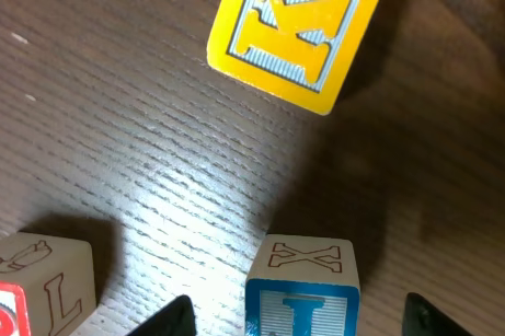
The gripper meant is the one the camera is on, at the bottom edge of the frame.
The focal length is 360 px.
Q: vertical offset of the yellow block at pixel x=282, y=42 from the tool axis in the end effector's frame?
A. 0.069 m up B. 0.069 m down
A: A
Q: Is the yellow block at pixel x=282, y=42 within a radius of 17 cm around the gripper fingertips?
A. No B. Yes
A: B
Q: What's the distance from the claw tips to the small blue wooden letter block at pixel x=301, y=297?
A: 0.010 m
